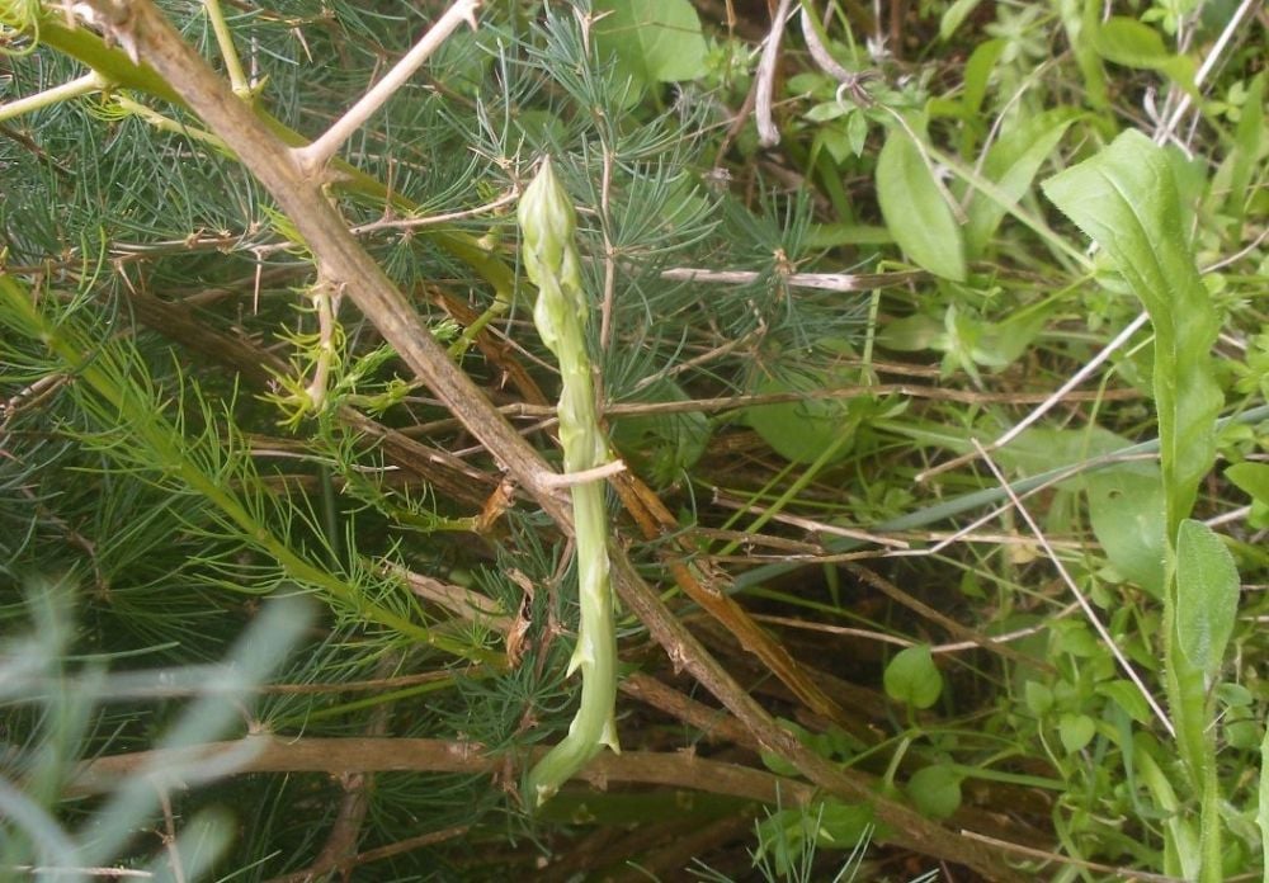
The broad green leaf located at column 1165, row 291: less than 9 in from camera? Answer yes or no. No.
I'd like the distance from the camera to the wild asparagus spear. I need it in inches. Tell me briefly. Roughly 13.0 in.
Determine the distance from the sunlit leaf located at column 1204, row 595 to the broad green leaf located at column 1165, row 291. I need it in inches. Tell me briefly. roughly 2.9 in
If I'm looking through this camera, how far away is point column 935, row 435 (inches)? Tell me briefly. About 20.2 in from the camera.
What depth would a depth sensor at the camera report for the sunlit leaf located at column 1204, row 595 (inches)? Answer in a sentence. It's roughly 16.3 in from the lens.
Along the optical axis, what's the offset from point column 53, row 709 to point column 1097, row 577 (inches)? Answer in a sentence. Point column 1097, row 577 is 3.9 in farther back.
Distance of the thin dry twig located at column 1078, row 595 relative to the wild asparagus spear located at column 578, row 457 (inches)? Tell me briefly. 7.4 in
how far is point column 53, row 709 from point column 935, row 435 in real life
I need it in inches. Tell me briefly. Close to 10.1 in.
